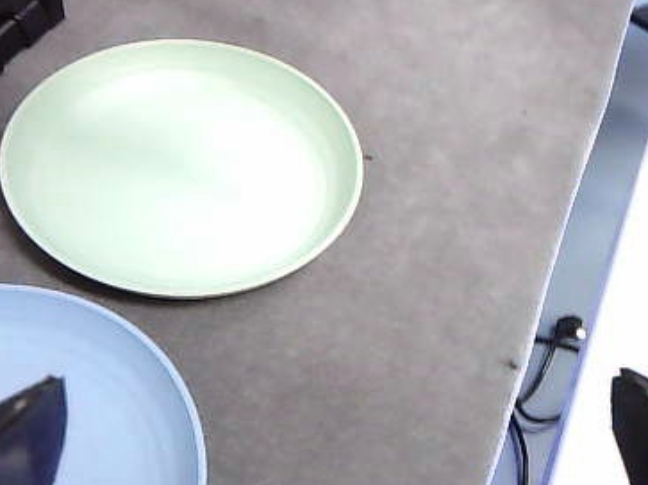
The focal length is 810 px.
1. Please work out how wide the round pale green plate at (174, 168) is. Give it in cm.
About 20.2 centimeters
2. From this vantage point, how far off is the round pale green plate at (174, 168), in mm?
About 478 millimeters
